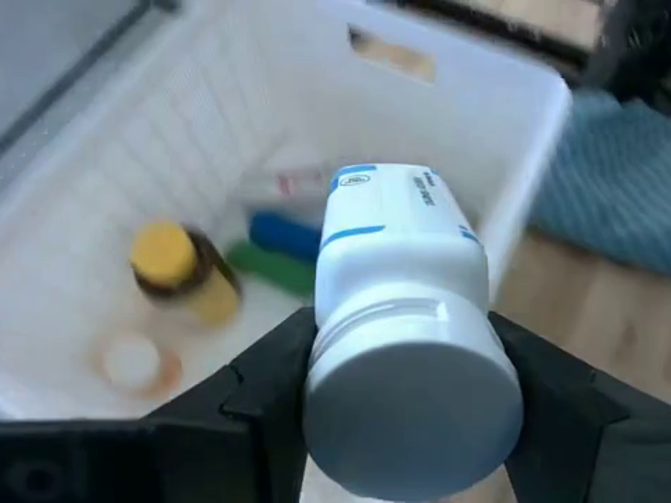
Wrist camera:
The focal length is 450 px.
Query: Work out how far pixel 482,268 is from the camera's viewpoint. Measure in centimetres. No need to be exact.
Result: 9
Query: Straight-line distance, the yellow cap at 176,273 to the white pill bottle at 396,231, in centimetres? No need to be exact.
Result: 32
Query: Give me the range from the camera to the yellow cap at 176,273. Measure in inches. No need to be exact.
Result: 15
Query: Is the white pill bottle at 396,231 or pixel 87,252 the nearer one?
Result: white pill bottle at 396,231
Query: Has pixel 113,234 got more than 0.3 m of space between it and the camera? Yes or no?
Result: yes
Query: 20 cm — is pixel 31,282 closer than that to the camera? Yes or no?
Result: no
